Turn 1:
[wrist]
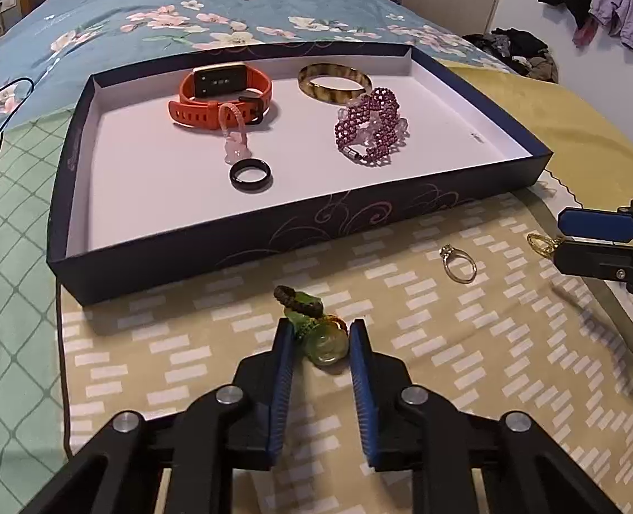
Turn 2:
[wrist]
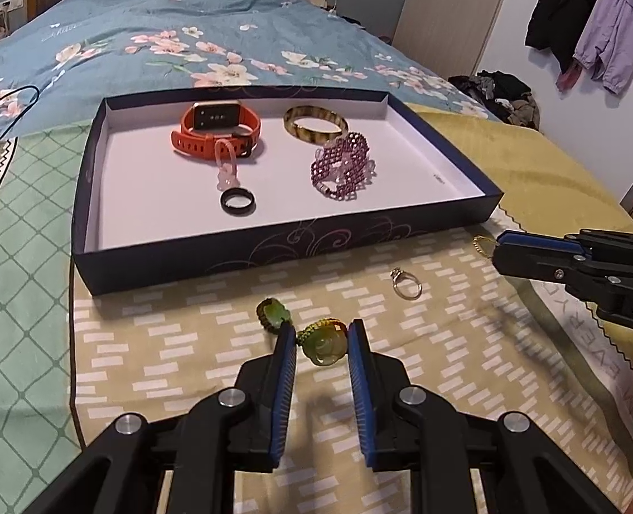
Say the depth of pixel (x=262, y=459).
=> 2.7 inches
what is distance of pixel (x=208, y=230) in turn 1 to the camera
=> 4.8 inches
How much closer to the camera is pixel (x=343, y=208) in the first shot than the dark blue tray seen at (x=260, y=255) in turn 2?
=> 1.5 inches
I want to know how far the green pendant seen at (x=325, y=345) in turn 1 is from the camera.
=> 4.9 inches
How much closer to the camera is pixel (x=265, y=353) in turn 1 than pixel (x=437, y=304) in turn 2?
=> 3.7 inches
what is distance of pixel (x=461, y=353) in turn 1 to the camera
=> 5.3 inches
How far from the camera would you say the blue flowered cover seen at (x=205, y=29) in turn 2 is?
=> 29.4 inches
